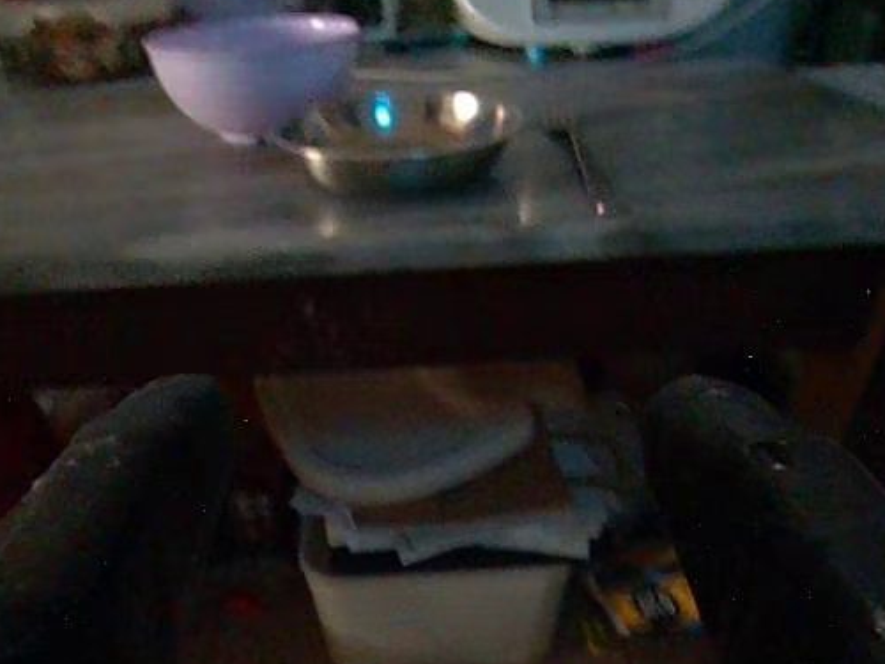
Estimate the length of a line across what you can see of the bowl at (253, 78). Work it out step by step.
Physical size ≈ 11.3 cm
Endpoints: (166, 88), (349, 69)
Size in pixels = sqrt((349 - 166)^2 + (88 - 69)^2) = 184 px
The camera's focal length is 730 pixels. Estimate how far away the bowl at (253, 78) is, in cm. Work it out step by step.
Depth = focal length * physical size / size in pixels = 730 * 11.3 / 184 = 44.8 cm
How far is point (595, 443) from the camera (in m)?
0.87
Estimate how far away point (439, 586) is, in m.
0.82
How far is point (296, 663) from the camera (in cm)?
92.0
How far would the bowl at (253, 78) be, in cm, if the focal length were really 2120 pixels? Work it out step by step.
Depth = focal length * physical size / size in pixels = 2120 * 11.3 / 184 = 130.2 cm
